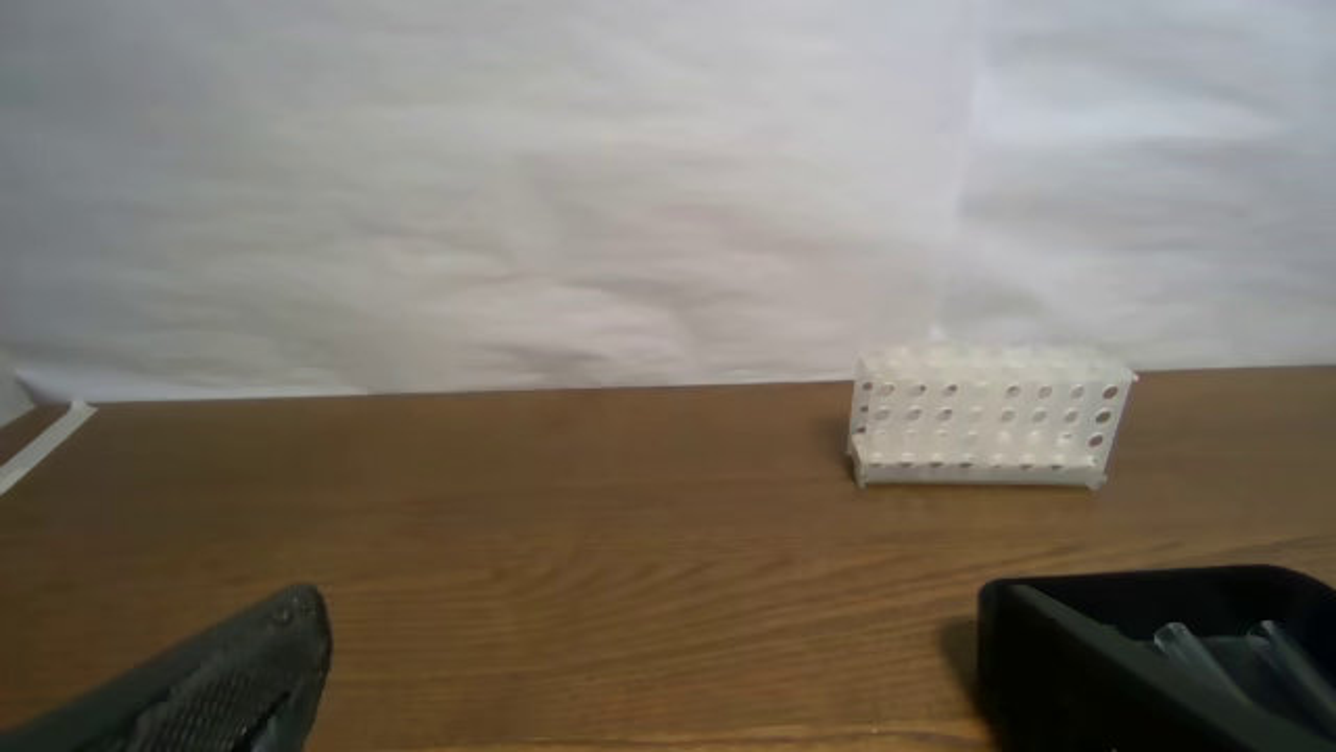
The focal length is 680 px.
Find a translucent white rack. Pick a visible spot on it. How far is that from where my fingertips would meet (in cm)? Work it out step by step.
Where the fingertips would meet: pixel (654, 628), depth ≈ 9.6 cm
Translucent white rack: pixel (971, 414), depth ≈ 48.0 cm
Forward = object depth − fingertip depth = 48.0 − 9.6 = 38.4 cm
Right of the fingertips ≈ 22.7 cm
Down from the fingertips ≈ -0.9 cm
Distance = √(forward² + right² + down²) = √(38.4² + 22.7² + (-0.9)²) = 44.6 cm
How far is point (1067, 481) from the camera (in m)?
0.498
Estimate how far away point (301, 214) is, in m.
0.587
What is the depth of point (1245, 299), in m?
0.649
